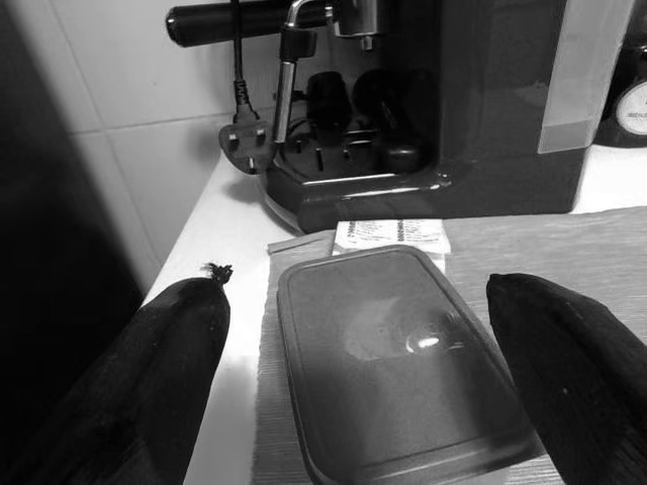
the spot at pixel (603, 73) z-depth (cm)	25.1
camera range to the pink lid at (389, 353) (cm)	12.6
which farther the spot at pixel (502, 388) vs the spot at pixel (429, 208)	spot at pixel (429, 208)
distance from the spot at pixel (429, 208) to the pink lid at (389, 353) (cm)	18.4
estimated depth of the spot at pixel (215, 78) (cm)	45.0
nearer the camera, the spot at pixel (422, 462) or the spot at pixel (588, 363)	spot at pixel (588, 363)
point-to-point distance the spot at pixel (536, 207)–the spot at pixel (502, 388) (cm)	22.1
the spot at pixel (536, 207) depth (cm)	29.5
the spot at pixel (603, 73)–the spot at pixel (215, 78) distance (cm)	36.3
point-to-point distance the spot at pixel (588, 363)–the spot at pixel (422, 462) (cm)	5.1
